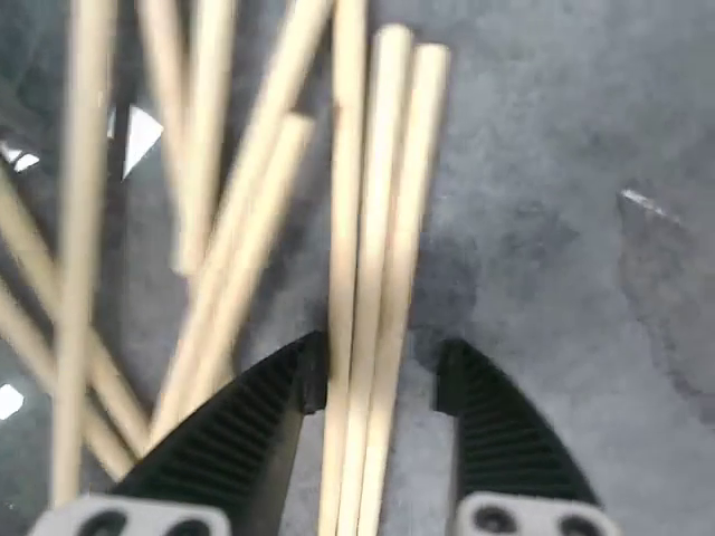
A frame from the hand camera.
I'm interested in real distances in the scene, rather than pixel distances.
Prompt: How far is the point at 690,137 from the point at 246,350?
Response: approx. 10.7 cm

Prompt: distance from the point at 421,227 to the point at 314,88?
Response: approx. 3.6 cm

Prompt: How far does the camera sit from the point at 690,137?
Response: approx. 10.2 cm

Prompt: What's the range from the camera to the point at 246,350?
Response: approx. 12.1 cm

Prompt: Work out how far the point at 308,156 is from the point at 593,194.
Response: approx. 6.0 cm

